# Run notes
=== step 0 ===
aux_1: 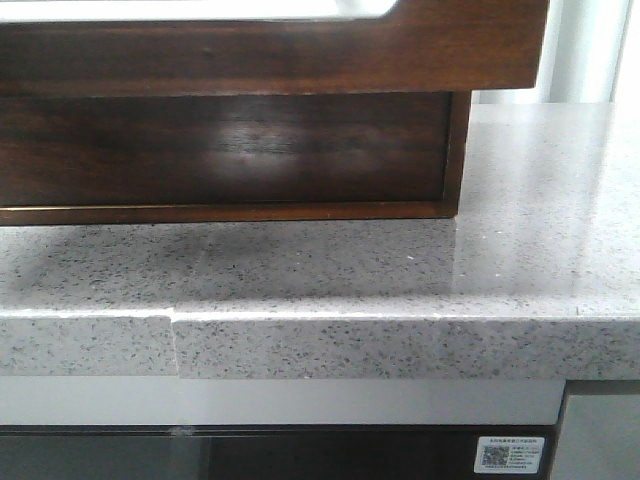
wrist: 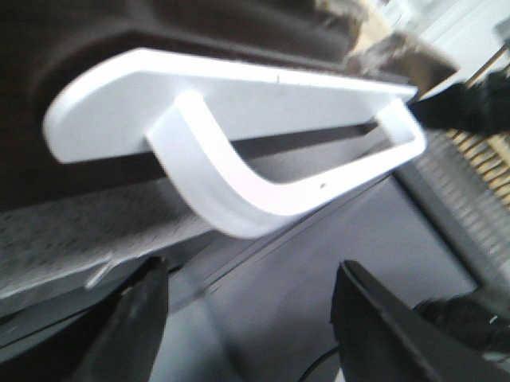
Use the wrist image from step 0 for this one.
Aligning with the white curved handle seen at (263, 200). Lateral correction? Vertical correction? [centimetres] 0.2 cm right, 3.8 cm up
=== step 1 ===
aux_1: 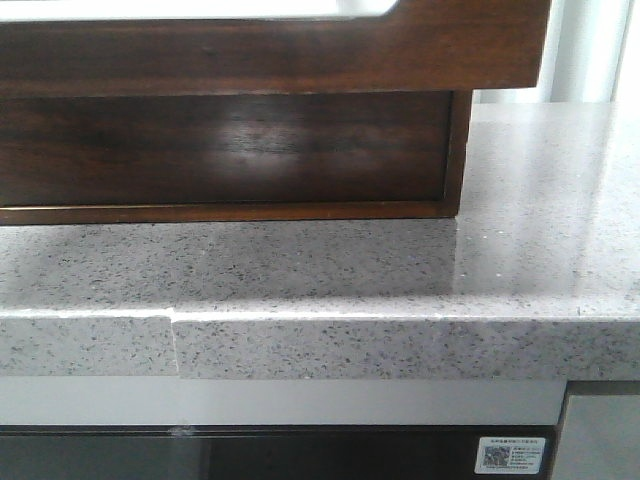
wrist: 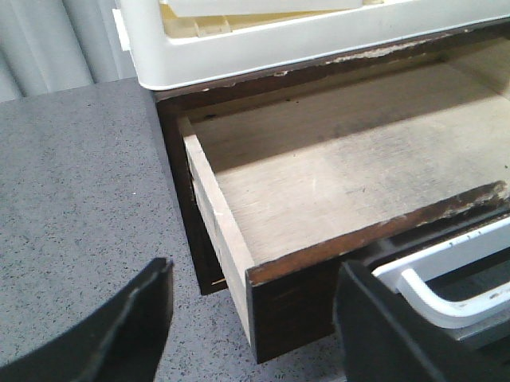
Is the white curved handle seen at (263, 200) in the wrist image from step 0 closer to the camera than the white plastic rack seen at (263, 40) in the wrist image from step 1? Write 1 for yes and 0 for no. 1
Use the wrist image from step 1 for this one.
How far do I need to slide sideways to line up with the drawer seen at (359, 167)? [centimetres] 8.6 cm right
